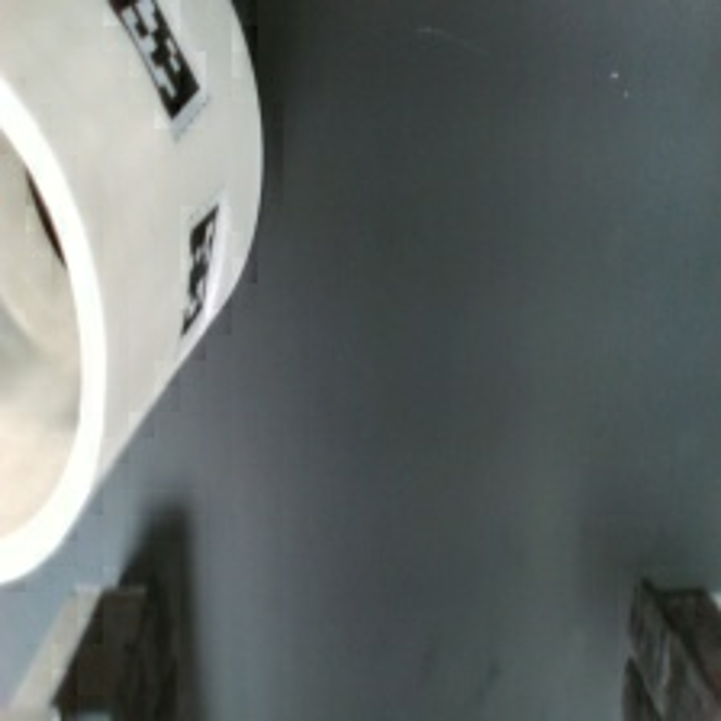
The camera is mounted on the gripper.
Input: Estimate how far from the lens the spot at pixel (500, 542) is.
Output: 228mm
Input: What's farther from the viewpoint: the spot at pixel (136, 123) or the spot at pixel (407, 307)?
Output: The spot at pixel (407, 307)
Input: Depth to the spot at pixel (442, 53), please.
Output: 182mm
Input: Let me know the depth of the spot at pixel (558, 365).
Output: 210mm
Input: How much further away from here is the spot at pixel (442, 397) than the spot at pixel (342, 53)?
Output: 30mm
